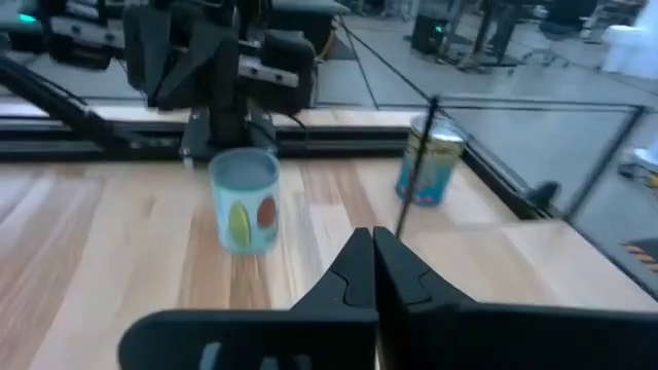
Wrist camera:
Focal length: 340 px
what length is the vegetable-label can
(in m) Tell me briefly. Estimated 0.11 m.
How wide does the hand have to open to take the vegetable-label can? (in m) Tell me briefly. Maybe 0.06 m.
